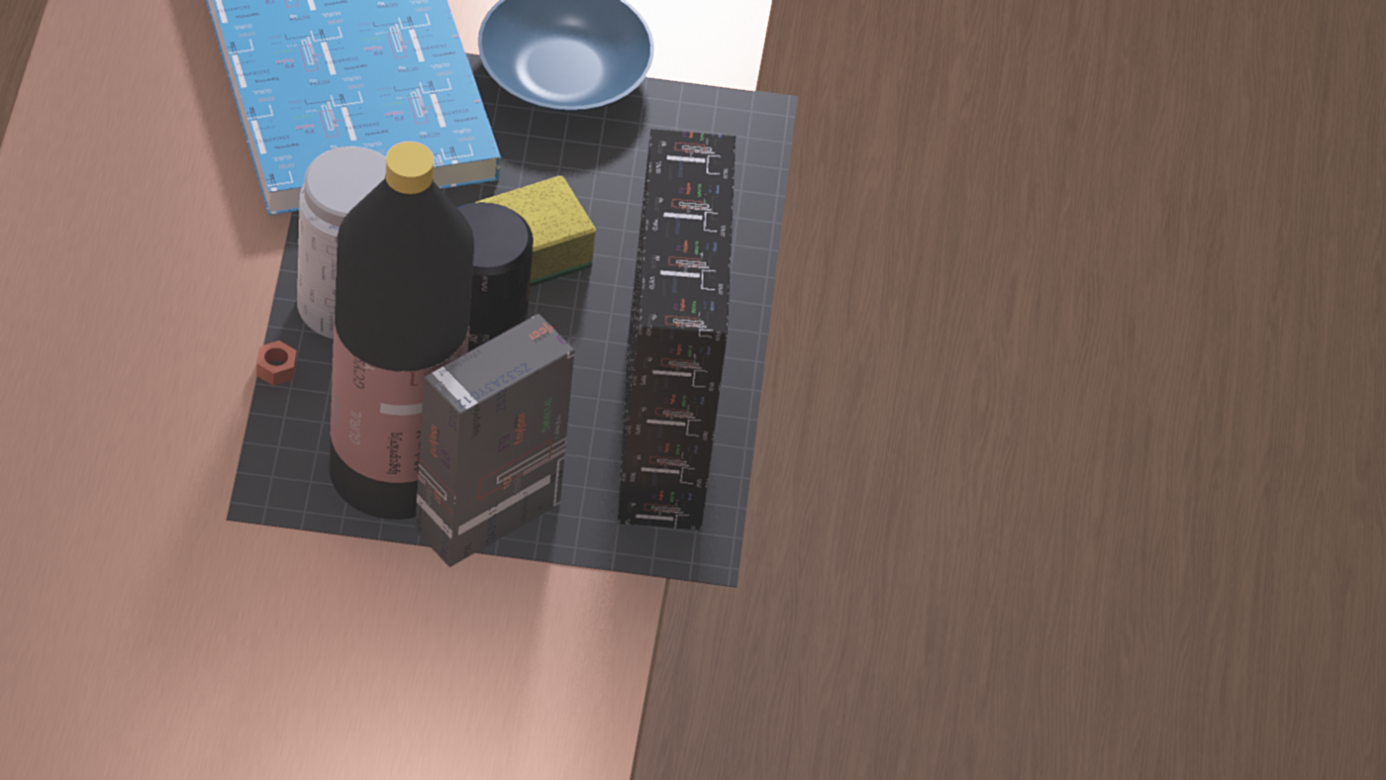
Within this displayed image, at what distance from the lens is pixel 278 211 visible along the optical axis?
11.038 feet

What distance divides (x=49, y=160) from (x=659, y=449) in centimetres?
53.2

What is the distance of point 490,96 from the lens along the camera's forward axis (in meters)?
3.453

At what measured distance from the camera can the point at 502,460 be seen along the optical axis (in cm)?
312.7

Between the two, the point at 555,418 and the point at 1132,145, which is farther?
the point at 1132,145

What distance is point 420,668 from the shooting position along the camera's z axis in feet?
10.245

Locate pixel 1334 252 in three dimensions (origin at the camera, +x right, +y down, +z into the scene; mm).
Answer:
(588, -126, 4368)

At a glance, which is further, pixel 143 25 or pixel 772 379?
pixel 772 379

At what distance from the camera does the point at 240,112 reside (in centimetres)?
342.2

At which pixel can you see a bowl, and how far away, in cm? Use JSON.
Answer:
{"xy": [566, 51], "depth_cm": 348.2}

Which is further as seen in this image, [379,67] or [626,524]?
[379,67]

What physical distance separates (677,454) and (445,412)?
0.174m

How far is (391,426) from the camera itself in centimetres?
312.2

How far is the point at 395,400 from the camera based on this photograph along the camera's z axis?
310.2 cm

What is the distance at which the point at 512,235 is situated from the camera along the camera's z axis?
3.206 m

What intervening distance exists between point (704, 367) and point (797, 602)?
3.288 feet

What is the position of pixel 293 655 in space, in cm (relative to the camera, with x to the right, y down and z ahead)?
(-26.2, 17.4, 312.1)

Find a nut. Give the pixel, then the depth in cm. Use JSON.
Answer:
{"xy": [279, 354], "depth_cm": 327.4}

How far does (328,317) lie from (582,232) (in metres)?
0.191
